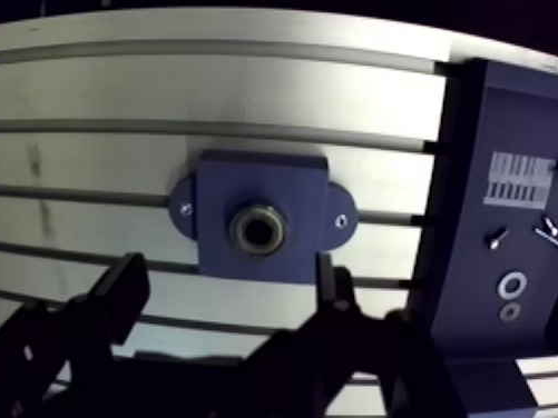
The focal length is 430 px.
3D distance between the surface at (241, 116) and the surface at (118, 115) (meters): 0.079
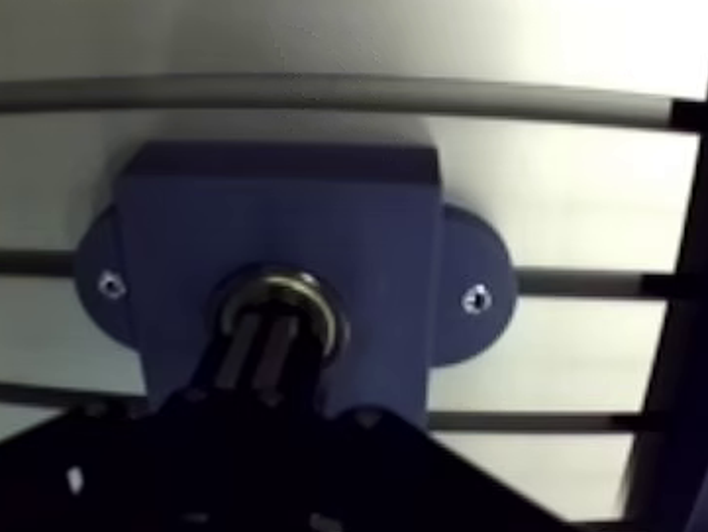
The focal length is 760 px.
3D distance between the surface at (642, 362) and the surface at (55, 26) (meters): 0.187
